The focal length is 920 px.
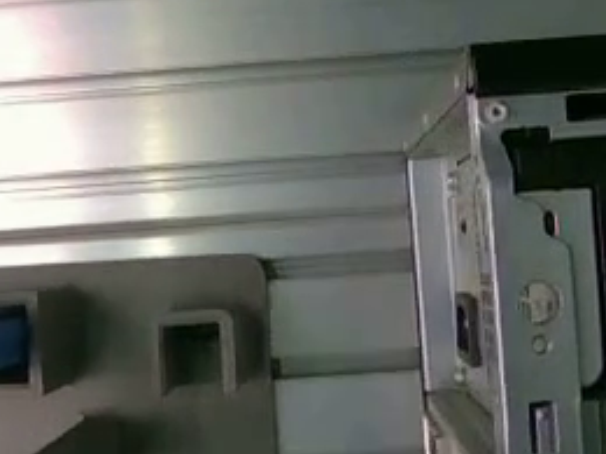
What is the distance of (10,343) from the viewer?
1.044ft

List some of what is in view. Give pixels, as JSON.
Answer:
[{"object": "grey moulded fixture plate", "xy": [29, 431]}]

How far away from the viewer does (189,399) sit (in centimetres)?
36.7

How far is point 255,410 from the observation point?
36.6 centimetres

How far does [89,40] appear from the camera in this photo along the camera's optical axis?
376 millimetres

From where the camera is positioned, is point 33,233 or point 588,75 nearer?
point 588,75

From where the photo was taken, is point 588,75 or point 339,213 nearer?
point 588,75

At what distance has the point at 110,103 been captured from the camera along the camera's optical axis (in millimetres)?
375

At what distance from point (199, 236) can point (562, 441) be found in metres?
0.21

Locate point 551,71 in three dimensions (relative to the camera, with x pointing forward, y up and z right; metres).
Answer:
(0.202, 0.034, 0.055)

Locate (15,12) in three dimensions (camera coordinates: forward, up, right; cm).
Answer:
(37.7, 8.8, -11.8)

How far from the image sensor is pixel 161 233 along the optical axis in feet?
1.23

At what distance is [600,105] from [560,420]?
0.07 metres

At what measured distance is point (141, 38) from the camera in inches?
14.78

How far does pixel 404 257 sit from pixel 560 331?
175mm

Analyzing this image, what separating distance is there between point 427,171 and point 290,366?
0.313 ft

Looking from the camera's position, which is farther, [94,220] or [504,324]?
[94,220]

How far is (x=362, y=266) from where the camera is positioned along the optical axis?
37.1 cm
